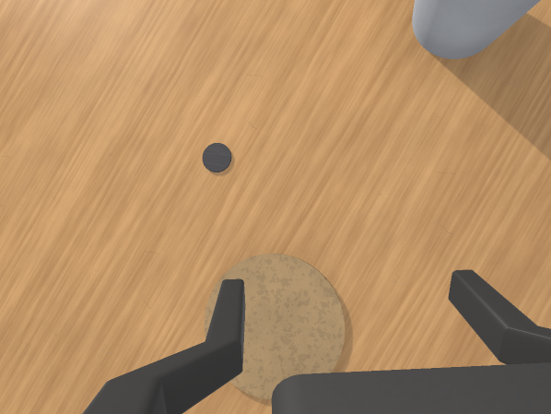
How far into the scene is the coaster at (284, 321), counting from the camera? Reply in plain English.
Seen from the camera, the coaster at (284, 321) lies at a depth of 27.6 centimetres.
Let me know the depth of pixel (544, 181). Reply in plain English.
The distance from the camera to pixel (544, 181) is 26.4 centimetres.
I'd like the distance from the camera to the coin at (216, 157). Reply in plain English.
Seen from the camera, the coin at (216, 157) lies at a depth of 29.7 centimetres.
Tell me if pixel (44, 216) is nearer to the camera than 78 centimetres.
yes
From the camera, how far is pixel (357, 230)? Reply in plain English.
Pixel (357, 230) lies at roughly 27.8 centimetres from the camera.
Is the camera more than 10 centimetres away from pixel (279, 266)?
yes
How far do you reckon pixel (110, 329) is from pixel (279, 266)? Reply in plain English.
The straight-line distance between pixel (110, 329) and pixel (279, 266) is 14.5 centimetres.
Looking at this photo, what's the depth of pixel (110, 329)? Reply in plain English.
Seen from the camera, pixel (110, 329) lies at a depth of 29.8 centimetres.
